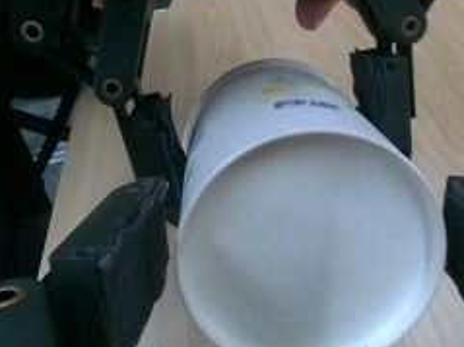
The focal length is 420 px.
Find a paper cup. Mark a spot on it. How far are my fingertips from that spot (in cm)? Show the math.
Where the fingertips would meet: pixel (302, 206), depth: about 11.2 cm
Paper cup: pixel (311, 245), depth: about 9.3 cm
Ahead = object depth - fingertip depth = 9.3 - 11.2 = -1.9 cm
Right of the fingertips: about 0.1 cm
Down from the fingertips: about 0.7 cm
Straight-line distance = sqrt(ahead^2 + right^2 + down^2) = sqrt((-1.9)^2 + 0.1^2 + 0.7^2) = 2.0 cm
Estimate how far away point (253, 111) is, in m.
0.10
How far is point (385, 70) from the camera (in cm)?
11.6
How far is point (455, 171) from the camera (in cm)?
23.7
